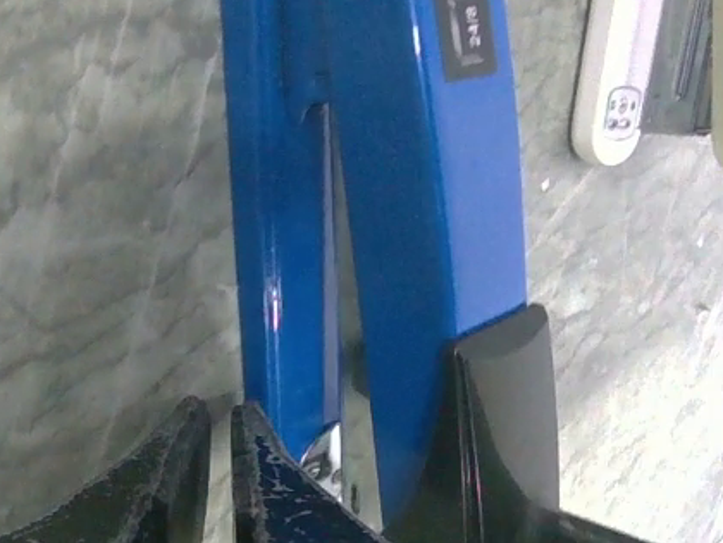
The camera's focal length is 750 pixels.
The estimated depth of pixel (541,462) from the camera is 0.135 meters.
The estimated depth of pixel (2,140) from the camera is 0.108 meters.
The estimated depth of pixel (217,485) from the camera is 0.157 meters.
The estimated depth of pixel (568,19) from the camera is 0.218 meters.
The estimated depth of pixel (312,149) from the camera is 0.142 meters.
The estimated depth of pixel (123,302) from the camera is 0.130 meters.
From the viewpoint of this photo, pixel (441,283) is 0.120 meters away.
